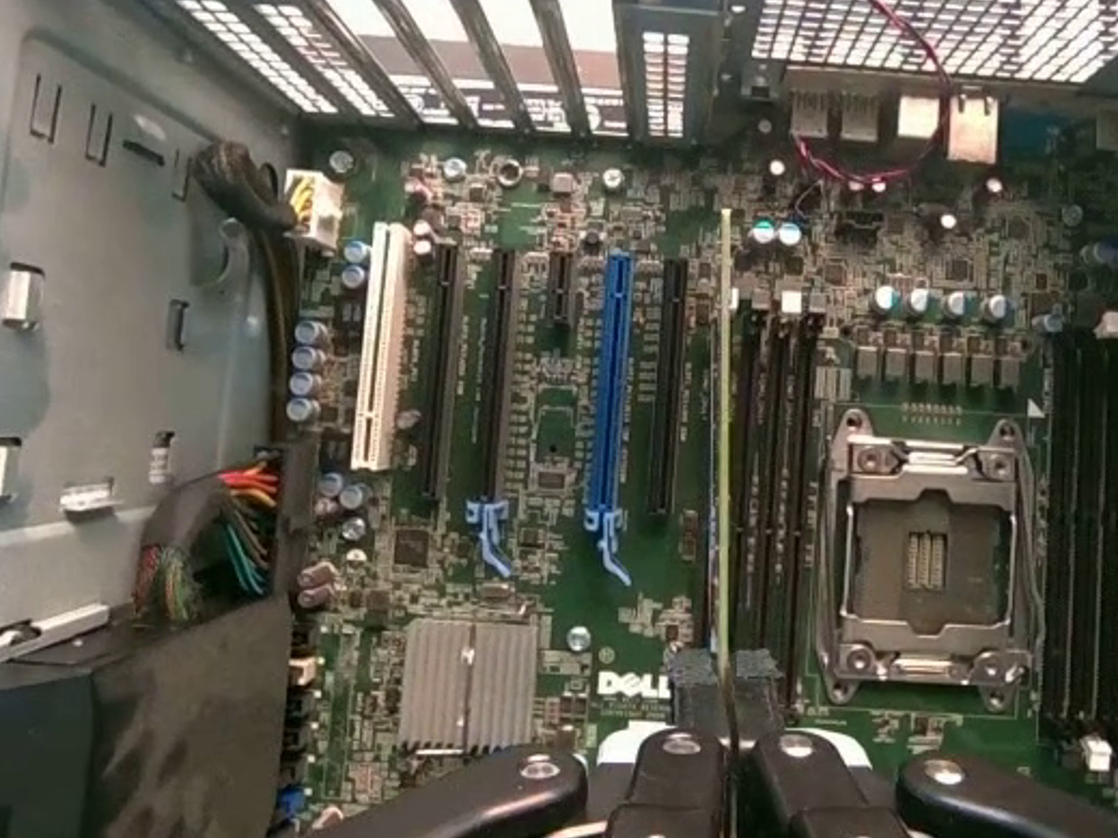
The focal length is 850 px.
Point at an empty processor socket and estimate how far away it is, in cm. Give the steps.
Location: (931, 554)
Opposite edges: (920, 682), (933, 441)
Apparent span = √((933 − 920)² + (682 − 441)²) = 241 px
Physical span ≈ 8.4 cm
Distance from the camera = focal length × physical span ÷ apparent span = 850 × 8.4 ÷ 241 = 29.6 cm
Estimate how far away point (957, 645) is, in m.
0.297
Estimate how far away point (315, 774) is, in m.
0.294
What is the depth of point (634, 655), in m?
0.300
